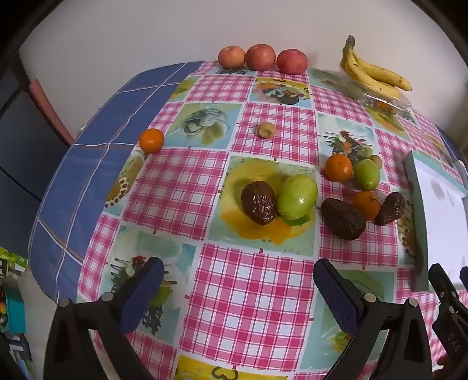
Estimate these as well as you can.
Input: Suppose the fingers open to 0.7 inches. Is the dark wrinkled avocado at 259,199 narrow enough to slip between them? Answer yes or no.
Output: no
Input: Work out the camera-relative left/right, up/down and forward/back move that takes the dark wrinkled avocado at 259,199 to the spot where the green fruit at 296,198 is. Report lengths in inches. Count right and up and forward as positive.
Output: [+1.4, +0.0, -0.3]
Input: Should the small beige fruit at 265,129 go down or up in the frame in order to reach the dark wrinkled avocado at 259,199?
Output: down
